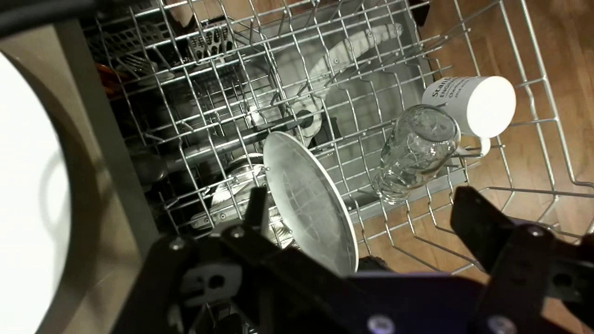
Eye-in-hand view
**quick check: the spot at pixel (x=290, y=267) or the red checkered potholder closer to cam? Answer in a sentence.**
This photo doesn't show any red checkered potholder.

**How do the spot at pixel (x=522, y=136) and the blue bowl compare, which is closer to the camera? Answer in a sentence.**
I can't answer that: there isn't a blue bowl in the photo.

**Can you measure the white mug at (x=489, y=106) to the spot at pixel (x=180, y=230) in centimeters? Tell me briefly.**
roughly 46.0 centimetres

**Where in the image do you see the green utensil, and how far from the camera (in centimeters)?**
The camera can't see the green utensil from here.

